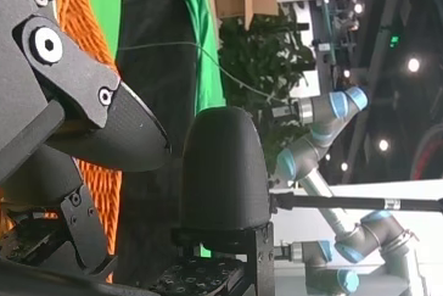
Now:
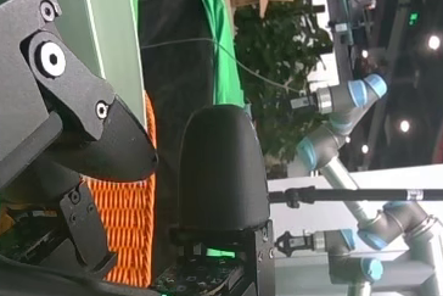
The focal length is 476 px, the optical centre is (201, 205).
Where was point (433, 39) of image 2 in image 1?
[413, 62]
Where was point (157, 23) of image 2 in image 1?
[141, 25]
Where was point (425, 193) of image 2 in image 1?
[402, 202]
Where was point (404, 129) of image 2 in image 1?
[383, 148]
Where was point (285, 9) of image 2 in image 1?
[270, 25]
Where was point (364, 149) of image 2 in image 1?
[343, 166]
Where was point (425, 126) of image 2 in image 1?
[403, 145]
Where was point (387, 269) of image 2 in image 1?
[363, 282]
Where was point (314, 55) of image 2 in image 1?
[297, 71]
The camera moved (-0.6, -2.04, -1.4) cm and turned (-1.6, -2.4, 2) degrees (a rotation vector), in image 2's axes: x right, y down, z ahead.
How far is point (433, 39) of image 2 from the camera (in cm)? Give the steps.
In image 1: (413, 62)
Lens distortion: small
With the camera's turn undone = (413, 62) rotated by (1.6, 2.4, -2) degrees = (434, 36)
Shift in y = 36 − 39 = -3 px, too small to triangulate
Depth by eye ≈ 476.8 cm
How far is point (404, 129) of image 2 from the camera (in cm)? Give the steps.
In image 1: (383, 148)
Lens distortion: small
With the camera's turn undone = (383, 148) rotated by (1.6, 2.4, -2) degrees = (405, 127)
Shift in y = 127 − 129 = -2 px, too small to triangulate
Depth by eye ≈ 532.3 cm
